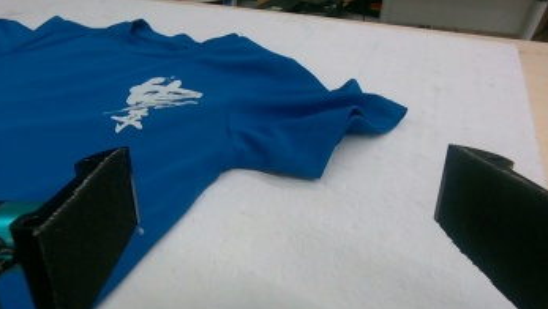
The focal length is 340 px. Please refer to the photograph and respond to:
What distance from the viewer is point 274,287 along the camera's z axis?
0.14m

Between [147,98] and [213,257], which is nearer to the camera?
[213,257]

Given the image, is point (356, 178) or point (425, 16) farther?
point (425, 16)

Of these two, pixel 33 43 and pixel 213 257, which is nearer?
pixel 213 257

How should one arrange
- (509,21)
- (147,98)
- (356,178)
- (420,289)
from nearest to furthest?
(420,289), (356,178), (147,98), (509,21)

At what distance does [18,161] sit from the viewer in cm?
19.5

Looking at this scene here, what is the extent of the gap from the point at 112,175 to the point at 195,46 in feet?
0.92

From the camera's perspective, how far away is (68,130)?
0.22 m

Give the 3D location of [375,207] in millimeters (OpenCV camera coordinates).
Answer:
(51, 27, 177)

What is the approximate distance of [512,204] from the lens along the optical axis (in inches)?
3.09

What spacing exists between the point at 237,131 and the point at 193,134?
28mm

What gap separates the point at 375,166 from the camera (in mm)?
203

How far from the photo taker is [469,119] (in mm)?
248

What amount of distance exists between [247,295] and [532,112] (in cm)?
24.9

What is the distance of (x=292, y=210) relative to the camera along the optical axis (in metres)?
0.17

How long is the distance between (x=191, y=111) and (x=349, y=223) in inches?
5.07

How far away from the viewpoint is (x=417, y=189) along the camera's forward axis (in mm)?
188

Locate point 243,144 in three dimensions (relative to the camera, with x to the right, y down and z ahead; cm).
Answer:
(-1.8, -0.6, 20.5)

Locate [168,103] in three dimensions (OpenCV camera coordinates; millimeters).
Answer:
(-79, -38, 251)

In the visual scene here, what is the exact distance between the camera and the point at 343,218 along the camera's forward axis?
6.71 inches

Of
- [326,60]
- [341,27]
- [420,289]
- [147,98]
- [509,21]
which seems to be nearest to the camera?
[420,289]
